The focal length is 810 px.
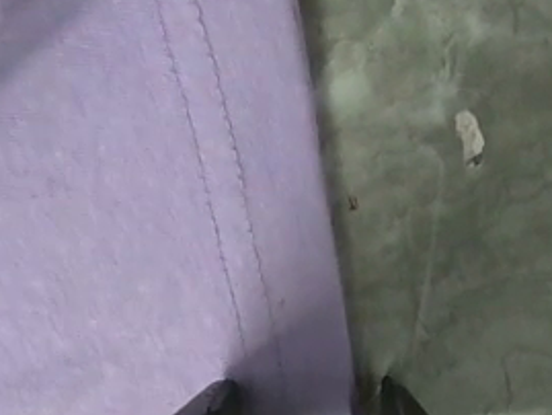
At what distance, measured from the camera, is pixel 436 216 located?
0.12 metres

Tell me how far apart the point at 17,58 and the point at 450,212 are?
0.07 metres

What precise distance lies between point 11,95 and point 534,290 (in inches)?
3.37

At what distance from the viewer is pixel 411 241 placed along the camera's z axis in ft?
0.42

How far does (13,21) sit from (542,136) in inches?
2.88

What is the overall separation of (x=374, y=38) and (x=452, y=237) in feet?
0.11

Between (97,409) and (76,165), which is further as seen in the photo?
(97,409)

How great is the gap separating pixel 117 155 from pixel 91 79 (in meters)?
0.01

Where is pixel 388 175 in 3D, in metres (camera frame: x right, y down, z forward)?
(0.017, -0.005, 0.123)

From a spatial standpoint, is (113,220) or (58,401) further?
(58,401)

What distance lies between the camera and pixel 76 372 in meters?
0.16

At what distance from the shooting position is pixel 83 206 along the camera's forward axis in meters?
0.14

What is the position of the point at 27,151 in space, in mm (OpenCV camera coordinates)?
(-39, -8, 132)

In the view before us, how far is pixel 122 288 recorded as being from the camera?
144mm

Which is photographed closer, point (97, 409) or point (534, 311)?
point (534, 311)

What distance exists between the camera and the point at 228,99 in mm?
120

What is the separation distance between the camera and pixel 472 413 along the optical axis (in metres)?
0.14

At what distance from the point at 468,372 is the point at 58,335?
0.252ft

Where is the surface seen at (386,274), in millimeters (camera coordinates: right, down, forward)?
(18, 11, 132)

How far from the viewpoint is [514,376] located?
13.6cm

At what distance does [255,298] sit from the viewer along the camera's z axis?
0.14 m
